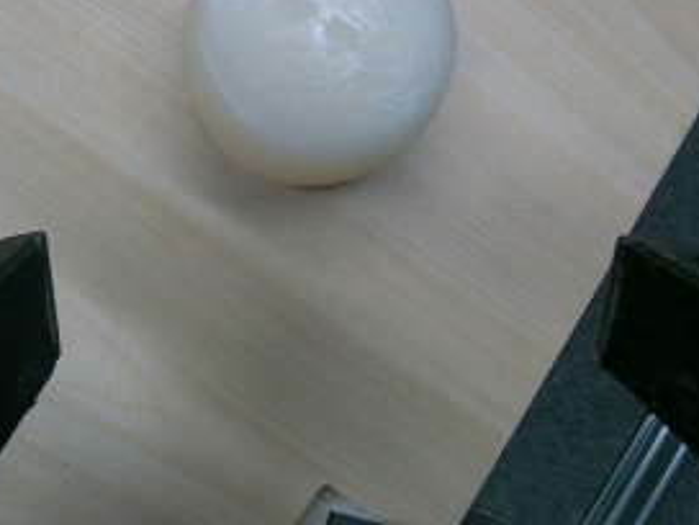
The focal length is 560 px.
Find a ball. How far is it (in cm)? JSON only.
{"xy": [322, 39], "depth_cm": 12.2}
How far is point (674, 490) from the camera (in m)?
0.906
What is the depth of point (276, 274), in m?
0.158
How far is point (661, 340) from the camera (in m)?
0.077
